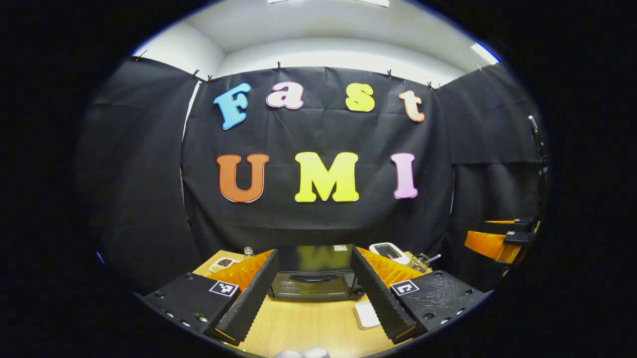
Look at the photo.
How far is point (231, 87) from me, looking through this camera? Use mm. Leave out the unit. 781
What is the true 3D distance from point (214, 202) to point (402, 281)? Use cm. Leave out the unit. 96.9
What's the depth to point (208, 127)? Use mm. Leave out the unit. 771
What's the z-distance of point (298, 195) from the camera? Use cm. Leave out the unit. 84.4
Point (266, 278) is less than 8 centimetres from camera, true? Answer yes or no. no
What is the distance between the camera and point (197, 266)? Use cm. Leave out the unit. 70.5
